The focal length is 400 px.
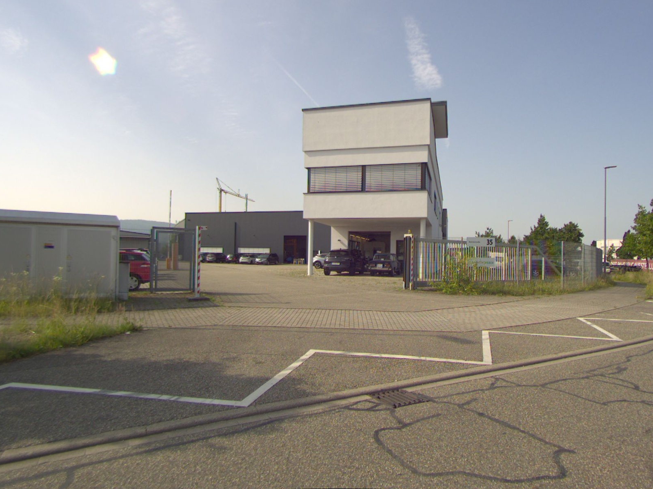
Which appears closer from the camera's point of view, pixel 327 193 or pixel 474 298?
pixel 474 298

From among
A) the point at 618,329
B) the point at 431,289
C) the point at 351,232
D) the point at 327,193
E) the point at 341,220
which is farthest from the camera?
the point at 351,232

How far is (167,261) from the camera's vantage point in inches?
549

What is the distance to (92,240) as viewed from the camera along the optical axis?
10.6 metres

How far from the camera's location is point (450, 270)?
1514 centimetres

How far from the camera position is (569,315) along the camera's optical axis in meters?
9.57

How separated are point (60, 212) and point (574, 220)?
47.7m

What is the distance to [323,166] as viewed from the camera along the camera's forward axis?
24.9m

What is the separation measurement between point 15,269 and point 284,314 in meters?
6.61

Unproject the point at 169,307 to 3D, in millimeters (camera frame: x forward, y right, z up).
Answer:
(9904, -3799, -1475)

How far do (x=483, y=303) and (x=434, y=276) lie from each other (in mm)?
4650

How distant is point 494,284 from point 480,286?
0.68 m

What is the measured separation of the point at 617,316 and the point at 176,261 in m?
13.2

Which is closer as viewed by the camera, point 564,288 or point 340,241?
point 564,288

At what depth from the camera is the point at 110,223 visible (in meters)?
10.8

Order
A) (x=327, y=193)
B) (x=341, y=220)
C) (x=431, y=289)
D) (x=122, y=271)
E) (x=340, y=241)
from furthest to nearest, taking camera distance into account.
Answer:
(x=340, y=241) > (x=341, y=220) > (x=327, y=193) > (x=431, y=289) > (x=122, y=271)

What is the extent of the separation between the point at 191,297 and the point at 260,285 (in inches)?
200

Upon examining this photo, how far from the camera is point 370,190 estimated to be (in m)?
23.8

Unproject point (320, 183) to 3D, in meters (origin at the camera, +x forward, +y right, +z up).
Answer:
(24.86, -0.35, 3.59)

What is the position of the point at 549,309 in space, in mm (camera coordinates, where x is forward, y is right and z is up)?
(10465, 5926, -1669)

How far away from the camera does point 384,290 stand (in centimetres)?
1447

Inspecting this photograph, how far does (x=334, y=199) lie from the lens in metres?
24.5

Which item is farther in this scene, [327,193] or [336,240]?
[336,240]
